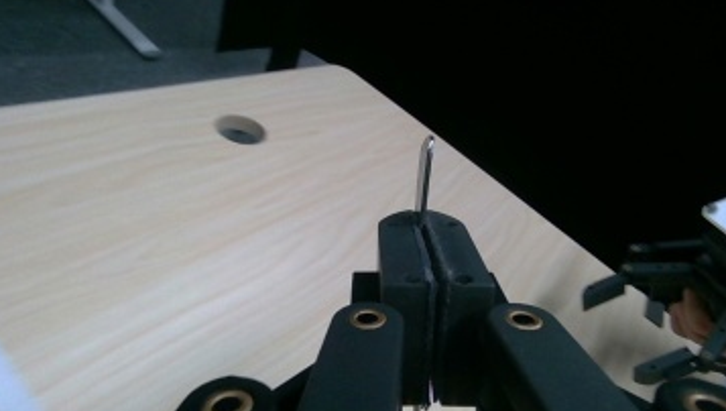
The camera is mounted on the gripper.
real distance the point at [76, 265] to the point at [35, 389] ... 3 in
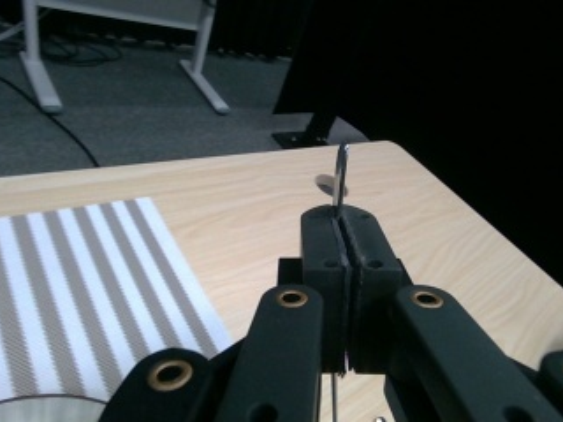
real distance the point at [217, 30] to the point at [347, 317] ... 102 in
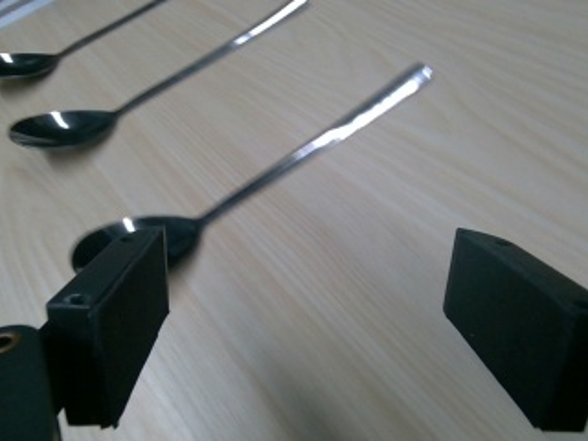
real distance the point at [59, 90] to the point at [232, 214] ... 6 in
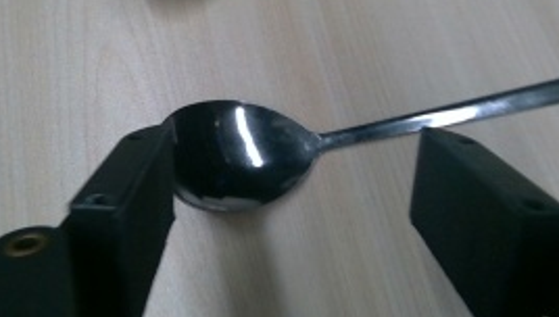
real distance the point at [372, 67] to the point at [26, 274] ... 5 in
